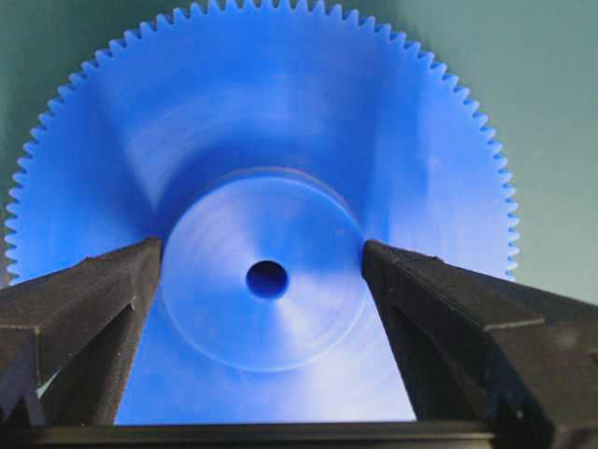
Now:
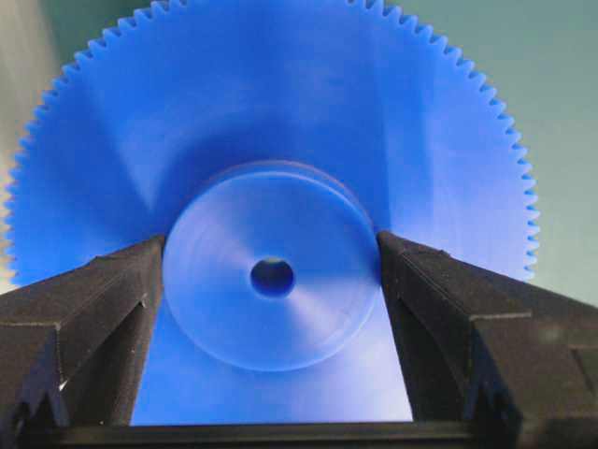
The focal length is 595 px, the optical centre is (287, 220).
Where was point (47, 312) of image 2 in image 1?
on the gripper
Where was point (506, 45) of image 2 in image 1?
out of view
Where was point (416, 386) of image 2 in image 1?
on the gripper
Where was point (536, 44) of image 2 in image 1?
out of view
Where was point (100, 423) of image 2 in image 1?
on the gripper
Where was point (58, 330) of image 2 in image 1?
on the gripper
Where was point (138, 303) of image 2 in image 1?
on the gripper
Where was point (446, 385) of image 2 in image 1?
on the gripper
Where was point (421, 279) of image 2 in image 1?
on the gripper
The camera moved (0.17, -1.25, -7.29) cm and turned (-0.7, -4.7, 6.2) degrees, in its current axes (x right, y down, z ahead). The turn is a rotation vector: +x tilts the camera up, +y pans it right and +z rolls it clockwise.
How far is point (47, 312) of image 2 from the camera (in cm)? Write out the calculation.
Same point in image 1: it moves with the camera, so can't triangulate
Depth by eye ≈ 10.5 cm
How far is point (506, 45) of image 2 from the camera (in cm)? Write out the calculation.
Same point in image 1: out of view, so can't triangulate
Depth by eye ≈ 24.7 cm
